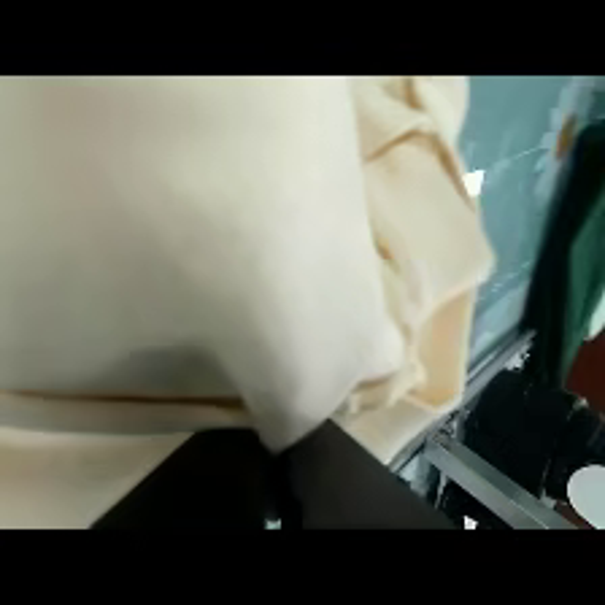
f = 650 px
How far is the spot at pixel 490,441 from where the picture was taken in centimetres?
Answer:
51.0cm
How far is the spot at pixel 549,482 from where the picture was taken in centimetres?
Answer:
48.2cm
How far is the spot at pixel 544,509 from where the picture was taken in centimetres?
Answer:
43.6cm
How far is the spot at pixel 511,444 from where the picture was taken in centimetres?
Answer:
50.3cm
